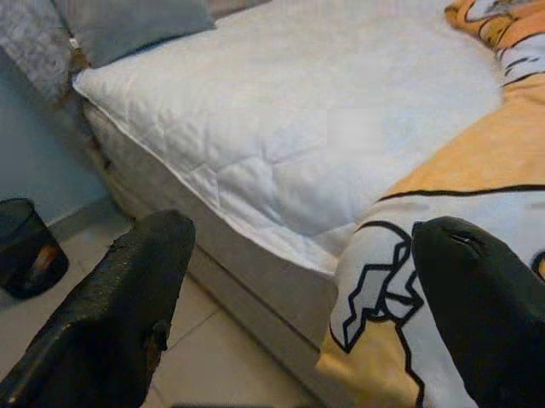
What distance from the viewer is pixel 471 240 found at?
0.081m

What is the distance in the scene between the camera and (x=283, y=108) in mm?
537

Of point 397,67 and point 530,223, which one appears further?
point 397,67

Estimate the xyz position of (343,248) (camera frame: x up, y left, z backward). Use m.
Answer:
(-0.046, -0.072, -0.374)

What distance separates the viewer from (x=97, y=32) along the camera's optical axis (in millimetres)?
908

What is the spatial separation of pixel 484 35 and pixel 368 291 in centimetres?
52.1

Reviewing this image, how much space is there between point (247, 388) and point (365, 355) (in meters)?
0.579

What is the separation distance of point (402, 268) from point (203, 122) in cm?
42.1

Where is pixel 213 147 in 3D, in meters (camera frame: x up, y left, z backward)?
(0.092, 0.100, -0.545)

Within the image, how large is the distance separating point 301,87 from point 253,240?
28.1 centimetres

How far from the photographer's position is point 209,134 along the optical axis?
56.0 cm

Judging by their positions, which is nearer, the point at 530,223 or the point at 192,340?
the point at 530,223

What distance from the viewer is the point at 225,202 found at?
0.517m

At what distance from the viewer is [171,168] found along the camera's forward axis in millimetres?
622

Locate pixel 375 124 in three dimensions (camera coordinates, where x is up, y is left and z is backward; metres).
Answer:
(0.105, -0.126, -0.443)

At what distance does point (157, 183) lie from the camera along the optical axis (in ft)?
2.413

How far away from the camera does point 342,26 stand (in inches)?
31.06

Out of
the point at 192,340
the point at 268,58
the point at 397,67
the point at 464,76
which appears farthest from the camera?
the point at 192,340

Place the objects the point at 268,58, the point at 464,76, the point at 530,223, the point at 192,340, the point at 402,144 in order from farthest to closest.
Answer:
1. the point at 192,340
2. the point at 268,58
3. the point at 464,76
4. the point at 402,144
5. the point at 530,223

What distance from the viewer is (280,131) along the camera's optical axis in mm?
494

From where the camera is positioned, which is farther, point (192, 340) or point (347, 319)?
point (192, 340)

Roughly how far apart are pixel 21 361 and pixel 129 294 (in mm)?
18

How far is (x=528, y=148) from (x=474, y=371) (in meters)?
0.287
